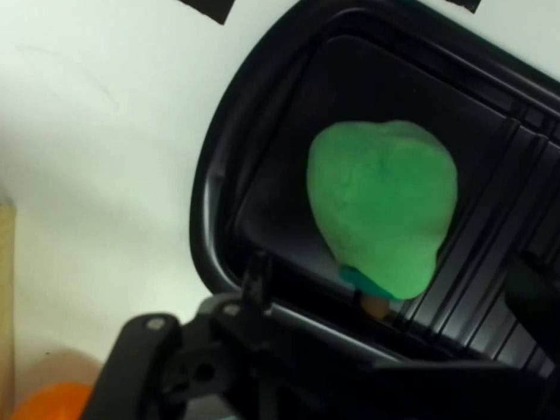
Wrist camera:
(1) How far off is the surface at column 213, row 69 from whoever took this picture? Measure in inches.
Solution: Looks like 8.4 inches.
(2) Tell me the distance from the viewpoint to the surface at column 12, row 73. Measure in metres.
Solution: I'd estimate 0.212 metres.
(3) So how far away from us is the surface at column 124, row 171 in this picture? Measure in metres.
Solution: Looks like 0.220 metres.
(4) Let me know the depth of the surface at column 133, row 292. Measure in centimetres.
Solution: The surface at column 133, row 292 sits about 22.9 centimetres away.
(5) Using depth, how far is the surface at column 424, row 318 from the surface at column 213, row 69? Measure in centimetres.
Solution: My estimate is 16.7 centimetres.
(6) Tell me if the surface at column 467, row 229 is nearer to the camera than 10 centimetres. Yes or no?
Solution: no
